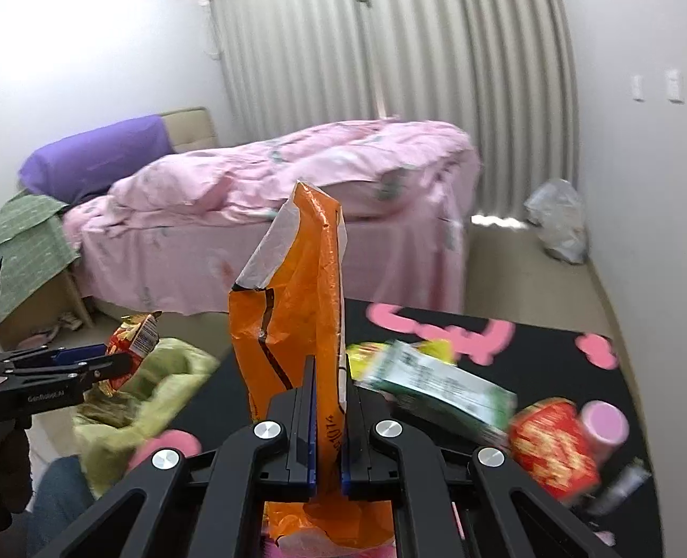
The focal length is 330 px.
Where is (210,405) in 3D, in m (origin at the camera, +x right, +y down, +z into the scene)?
(-0.145, 0.139, 0.321)

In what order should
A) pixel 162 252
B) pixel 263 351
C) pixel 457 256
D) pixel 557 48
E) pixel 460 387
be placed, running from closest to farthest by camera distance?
pixel 263 351 → pixel 460 387 → pixel 457 256 → pixel 162 252 → pixel 557 48

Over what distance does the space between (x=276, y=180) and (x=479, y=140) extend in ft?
5.958

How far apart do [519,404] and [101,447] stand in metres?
0.482

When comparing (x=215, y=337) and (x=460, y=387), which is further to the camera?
(x=215, y=337)

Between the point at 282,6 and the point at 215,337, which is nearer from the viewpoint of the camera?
the point at 215,337

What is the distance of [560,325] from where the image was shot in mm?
1103

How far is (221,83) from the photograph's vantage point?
2.458m

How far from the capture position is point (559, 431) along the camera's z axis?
19.8 cm

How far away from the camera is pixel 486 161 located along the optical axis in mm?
1987

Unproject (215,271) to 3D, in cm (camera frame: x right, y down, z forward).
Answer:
(-33.2, -2.0, 81.3)

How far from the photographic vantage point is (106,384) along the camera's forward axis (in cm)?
19.7

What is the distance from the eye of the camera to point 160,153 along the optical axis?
1.907 m

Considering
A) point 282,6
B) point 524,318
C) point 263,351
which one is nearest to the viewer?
point 263,351

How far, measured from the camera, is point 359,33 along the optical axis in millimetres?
1881

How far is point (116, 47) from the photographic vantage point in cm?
151.3

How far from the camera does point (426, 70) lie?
184.8 centimetres

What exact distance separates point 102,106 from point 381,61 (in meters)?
1.985

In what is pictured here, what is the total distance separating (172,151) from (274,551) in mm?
2424

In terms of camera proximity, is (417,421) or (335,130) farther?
(335,130)

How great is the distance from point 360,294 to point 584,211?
168.9cm

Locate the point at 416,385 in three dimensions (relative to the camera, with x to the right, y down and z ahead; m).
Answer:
(0.065, 0.094, 0.276)

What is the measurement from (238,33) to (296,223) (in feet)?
10.058
